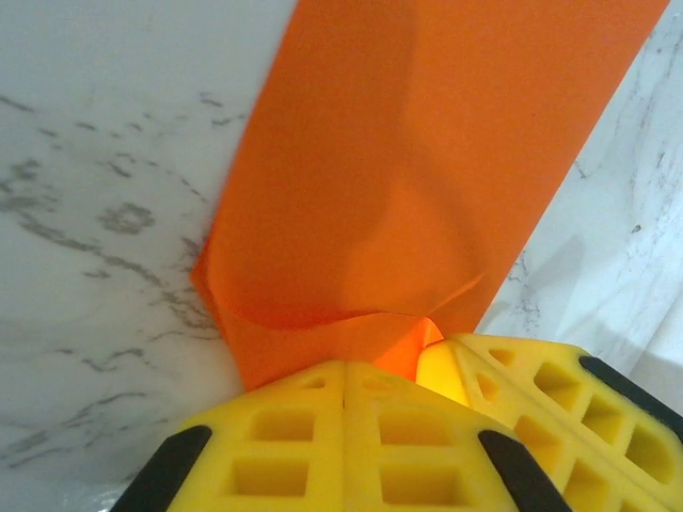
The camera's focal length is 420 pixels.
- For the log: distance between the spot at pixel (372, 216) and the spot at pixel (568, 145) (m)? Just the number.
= 0.079
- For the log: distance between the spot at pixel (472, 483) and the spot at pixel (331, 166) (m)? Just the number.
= 0.049
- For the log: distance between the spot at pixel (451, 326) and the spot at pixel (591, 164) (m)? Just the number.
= 0.079
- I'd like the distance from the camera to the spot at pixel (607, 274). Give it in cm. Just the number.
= 22.7
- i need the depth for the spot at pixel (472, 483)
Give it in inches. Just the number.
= 2.1
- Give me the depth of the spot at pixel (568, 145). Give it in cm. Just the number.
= 12.3
